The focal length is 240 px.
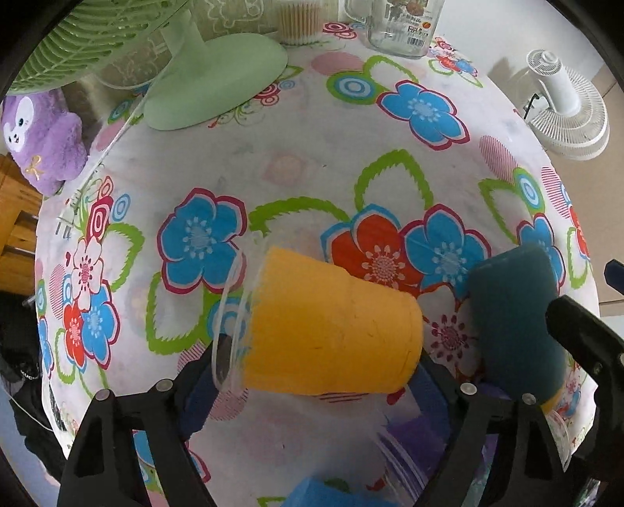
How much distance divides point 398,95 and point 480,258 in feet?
0.538

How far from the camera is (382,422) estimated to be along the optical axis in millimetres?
131

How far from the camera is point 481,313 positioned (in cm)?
11.8

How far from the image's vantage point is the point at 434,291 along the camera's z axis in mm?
143

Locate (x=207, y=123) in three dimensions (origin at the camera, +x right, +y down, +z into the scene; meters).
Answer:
(-0.098, -0.136, 0.173)

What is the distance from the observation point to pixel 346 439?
0.130 meters

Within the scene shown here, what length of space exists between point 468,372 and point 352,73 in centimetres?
28.3

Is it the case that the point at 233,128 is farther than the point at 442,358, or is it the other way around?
the point at 233,128

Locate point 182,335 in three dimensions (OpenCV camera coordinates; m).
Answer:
(-0.091, 0.044, 0.145)

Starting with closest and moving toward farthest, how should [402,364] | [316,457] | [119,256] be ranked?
1. [402,364]
2. [316,457]
3. [119,256]

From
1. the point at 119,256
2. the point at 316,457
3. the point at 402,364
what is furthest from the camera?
the point at 119,256

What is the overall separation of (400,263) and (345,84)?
0.175m

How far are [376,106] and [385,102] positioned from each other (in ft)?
0.037

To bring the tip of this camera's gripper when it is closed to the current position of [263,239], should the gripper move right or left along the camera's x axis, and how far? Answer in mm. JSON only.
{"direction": "left", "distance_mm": 33}

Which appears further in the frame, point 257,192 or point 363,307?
point 257,192

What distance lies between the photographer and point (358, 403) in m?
0.134

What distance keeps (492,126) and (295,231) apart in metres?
0.238

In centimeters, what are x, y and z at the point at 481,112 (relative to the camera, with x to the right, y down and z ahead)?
(18.0, -17.2, 16.8)

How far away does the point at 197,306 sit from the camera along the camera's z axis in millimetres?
147

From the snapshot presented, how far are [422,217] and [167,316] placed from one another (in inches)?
7.59

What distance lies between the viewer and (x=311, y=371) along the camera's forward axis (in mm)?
83

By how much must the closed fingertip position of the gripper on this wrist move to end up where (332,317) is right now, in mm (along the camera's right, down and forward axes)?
(7, -19, -45)

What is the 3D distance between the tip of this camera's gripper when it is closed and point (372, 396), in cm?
5.8

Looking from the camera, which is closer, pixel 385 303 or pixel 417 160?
pixel 385 303

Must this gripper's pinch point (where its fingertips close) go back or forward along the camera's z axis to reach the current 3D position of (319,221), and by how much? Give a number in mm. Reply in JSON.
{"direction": "forward", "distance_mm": 22}

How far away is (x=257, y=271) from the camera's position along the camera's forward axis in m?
0.086

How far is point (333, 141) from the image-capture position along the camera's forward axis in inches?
6.40
